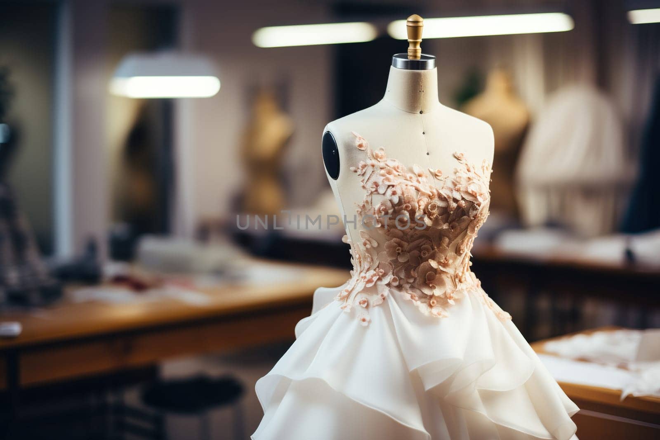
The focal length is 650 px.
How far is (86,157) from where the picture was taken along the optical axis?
4.79 m

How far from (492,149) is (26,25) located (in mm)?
3787

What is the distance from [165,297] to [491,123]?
9.66 feet

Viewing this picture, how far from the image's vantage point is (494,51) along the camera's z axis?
18.9ft

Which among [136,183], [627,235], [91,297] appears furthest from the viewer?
[136,183]

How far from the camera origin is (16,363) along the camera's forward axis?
97.7 inches

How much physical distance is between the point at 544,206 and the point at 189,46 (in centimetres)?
318

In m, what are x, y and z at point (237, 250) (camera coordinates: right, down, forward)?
(-0.63, 0.21, 4.44)

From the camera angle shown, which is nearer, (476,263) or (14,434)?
(14,434)

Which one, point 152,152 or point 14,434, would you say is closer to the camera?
point 14,434

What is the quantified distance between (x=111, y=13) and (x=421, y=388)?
14.0 ft

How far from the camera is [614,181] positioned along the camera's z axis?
15.3 feet

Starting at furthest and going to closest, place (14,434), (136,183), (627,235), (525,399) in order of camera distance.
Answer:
1. (136,183)
2. (627,235)
3. (14,434)
4. (525,399)

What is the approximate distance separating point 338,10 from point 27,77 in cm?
285

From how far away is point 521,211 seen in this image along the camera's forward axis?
5352mm

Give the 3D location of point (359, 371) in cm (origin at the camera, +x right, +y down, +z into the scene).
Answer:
(7, 34, 147)

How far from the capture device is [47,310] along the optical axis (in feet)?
9.73

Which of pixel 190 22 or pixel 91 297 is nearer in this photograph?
pixel 91 297

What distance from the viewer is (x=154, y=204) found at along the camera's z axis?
212 inches

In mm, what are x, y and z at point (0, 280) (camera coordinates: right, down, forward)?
(-1578, 288, 3115)

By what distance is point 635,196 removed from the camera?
163 inches

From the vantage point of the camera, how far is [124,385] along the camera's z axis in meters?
3.99

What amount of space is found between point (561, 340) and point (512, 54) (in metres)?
3.87
